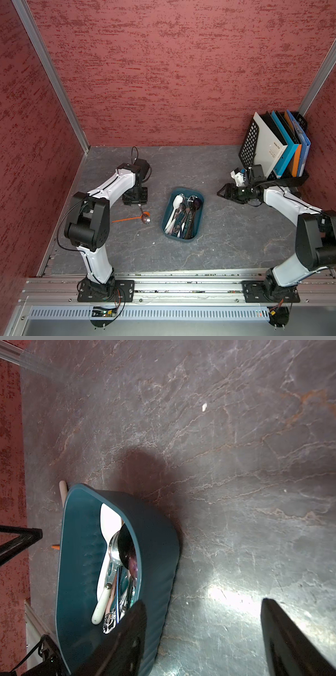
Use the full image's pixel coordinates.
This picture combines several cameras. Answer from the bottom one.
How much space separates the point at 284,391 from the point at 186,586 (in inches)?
7.97

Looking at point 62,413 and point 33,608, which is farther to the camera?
point 33,608

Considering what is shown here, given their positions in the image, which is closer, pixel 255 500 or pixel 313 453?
pixel 313 453

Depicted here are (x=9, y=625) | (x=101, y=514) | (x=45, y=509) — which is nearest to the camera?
(x=101, y=514)

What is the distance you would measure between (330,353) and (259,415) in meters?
0.06

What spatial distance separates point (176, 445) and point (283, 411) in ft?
0.38

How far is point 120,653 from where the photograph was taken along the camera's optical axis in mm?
78

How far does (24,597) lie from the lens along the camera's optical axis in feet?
2.44

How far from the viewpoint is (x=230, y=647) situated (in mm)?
182

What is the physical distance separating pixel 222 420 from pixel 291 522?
108 millimetres

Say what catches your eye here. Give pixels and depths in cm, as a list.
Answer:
- teal box (153, 543): 18.0 cm

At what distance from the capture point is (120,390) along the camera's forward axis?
287 mm

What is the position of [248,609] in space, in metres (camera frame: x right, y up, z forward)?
(0.075, -0.088, 0.166)

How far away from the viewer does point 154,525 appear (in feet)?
0.63

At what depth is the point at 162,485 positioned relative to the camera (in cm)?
23.7

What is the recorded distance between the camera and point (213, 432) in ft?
0.59

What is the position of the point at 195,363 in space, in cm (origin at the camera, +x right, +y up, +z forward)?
(3.0, 14.0, 19.1)

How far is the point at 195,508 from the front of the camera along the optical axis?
0.665 ft
